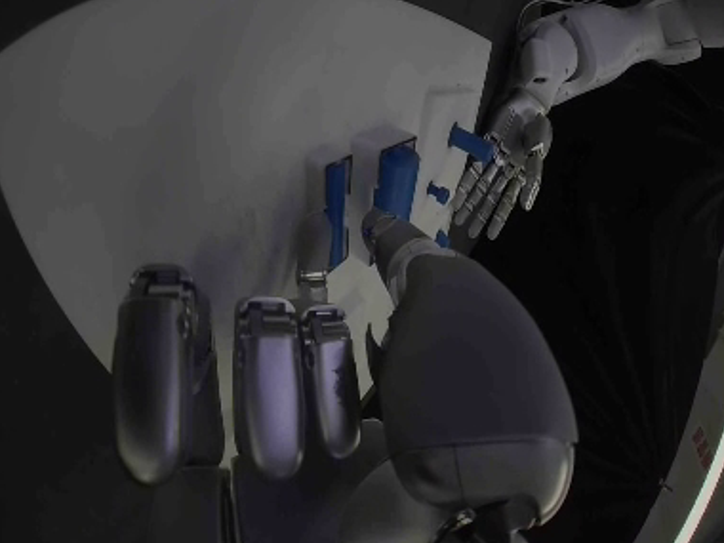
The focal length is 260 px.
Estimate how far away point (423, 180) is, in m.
0.23
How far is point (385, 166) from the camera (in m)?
0.14
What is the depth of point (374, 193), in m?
0.15
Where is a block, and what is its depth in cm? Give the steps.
Position in the image: (391, 178)
Opposite edges: (378, 175), (416, 181)
Apparent span = √((416 − 378)² + (181 − 175)²) = 38 px
Physical span ≈ 2.2 cm
Depth = focal length × physical span ÷ apparent span = 260 × 2.2 ÷ 38 = 15.1 cm
